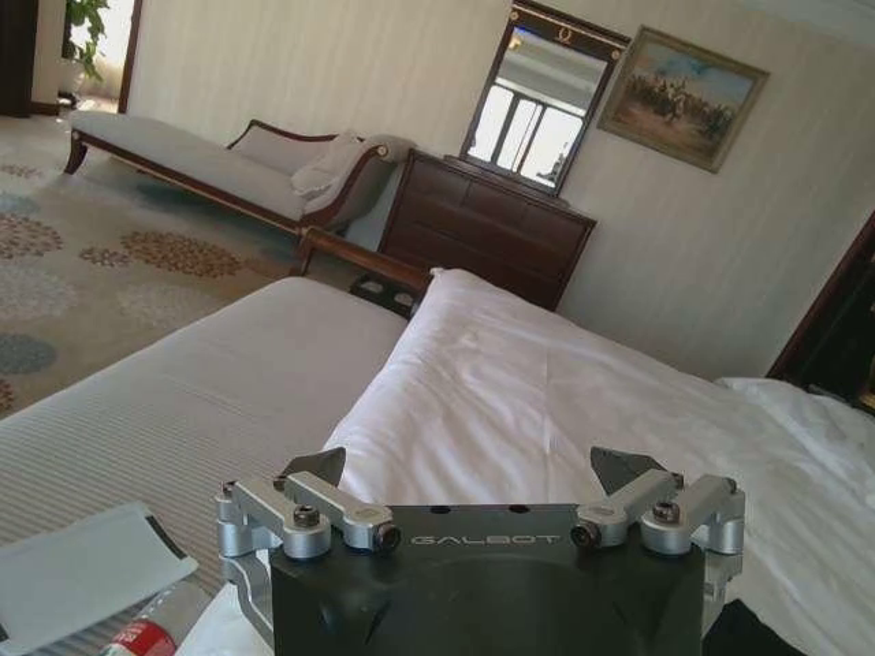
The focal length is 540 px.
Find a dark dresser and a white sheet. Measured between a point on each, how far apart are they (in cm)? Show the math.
Dark dresser: pixel (457, 217), depth ≈ 320.8 cm
White sheet: pixel (490, 402), depth ≈ 101.8 cm
Difference across the image ≈ 82.6 cm
Depth difference = 320.8 − 101.8 = 219.0 cm
Distance = √(difference across the image² + depth difference²) = √(82.6² + 219.0²) = 234.1 cm
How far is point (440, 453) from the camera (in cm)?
79.7
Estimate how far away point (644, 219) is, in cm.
351.0
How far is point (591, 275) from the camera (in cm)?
366.2
